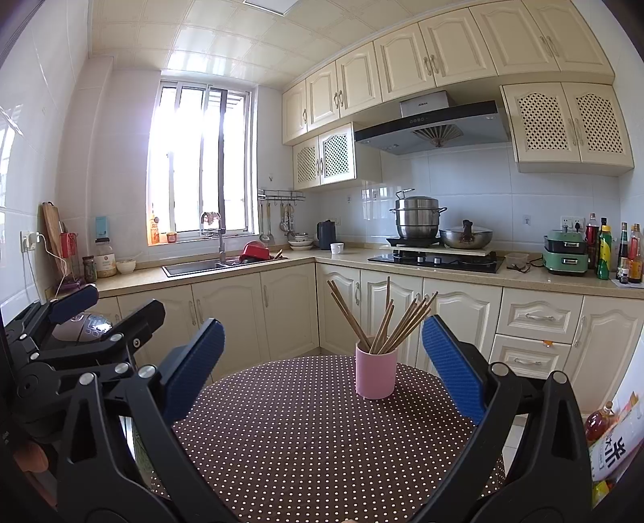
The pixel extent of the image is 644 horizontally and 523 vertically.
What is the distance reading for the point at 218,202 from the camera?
1885 mm

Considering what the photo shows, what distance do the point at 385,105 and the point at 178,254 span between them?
1.757 metres

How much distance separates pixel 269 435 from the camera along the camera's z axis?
0.325 m

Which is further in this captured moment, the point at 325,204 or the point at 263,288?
the point at 325,204

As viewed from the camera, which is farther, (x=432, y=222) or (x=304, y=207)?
(x=304, y=207)

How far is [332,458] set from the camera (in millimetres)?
272

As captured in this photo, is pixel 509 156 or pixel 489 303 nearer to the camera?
pixel 489 303

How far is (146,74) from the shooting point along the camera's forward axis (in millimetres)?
1179

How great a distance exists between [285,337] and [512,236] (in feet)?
5.359

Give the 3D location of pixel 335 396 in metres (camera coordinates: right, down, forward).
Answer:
(0.024, 0.303, 0.437)

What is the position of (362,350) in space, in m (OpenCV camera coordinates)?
(0.074, 0.201, 0.451)

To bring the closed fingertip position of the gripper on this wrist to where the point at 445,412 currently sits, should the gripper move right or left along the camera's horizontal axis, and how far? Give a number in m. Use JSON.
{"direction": "right", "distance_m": 0.220}

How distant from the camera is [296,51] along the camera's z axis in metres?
1.443

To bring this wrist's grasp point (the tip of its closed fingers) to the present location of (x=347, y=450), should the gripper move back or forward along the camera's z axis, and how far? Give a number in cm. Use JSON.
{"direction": "forward", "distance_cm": 15.9}

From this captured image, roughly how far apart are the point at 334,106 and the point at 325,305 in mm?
1461

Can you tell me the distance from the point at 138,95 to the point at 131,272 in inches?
51.52

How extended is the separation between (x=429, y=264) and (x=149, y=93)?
225.5cm

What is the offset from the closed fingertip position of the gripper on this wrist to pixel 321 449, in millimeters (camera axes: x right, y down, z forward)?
(-5, 283, 165)

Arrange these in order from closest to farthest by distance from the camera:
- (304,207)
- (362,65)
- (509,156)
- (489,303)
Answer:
(489,303)
(509,156)
(362,65)
(304,207)

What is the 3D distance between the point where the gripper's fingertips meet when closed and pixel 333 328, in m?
1.655

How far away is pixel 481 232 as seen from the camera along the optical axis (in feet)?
3.518

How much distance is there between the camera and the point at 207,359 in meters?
0.087

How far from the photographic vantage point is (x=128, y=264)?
48.24 inches

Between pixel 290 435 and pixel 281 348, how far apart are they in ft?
4.357

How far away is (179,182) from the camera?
1.645 meters

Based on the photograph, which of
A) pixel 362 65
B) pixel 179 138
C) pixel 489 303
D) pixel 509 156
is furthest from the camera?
pixel 179 138

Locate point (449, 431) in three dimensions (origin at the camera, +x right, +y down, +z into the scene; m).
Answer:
(0.211, 0.309, 0.288)
